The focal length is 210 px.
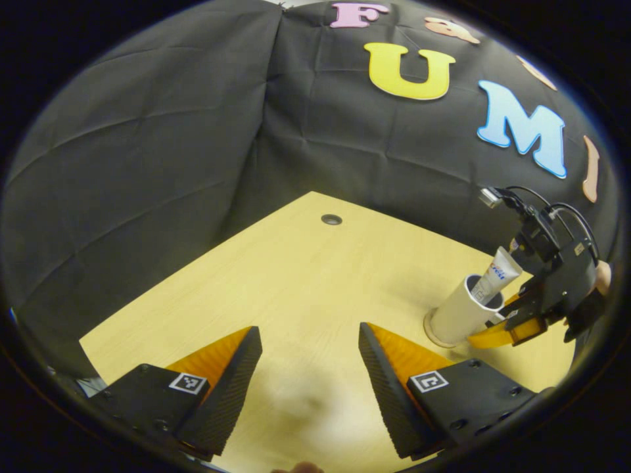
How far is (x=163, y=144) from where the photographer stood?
525mm

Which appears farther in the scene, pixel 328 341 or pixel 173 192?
pixel 173 192

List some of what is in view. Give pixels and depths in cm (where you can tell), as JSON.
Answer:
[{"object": "white cup", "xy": [455, 317], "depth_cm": 24.7}, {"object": "toothpaste tube", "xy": [497, 272]}, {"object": "round coaster", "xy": [430, 331], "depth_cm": 29.2}, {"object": "wooden desk", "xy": [296, 282], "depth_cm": 37.6}]

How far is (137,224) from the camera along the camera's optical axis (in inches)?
21.77

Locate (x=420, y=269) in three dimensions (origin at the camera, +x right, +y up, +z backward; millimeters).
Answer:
(256, -89, -458)

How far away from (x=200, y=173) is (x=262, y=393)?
836mm

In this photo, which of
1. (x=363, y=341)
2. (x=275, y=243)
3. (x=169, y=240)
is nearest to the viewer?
(x=363, y=341)

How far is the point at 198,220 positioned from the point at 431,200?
0.93 meters

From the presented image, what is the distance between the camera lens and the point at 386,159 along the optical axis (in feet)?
2.26

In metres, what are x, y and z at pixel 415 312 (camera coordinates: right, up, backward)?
(0.190, -0.162, -0.344)

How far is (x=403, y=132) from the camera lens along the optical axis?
0.61 m

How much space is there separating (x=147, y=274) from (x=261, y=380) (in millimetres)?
759

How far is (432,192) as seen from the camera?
64.8cm

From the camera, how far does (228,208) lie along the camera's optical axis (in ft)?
3.05

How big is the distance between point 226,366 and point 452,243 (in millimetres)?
703

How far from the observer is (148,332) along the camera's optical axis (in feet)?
0.72

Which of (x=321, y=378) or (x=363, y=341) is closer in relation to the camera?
(x=363, y=341)

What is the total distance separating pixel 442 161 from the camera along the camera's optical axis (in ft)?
1.91
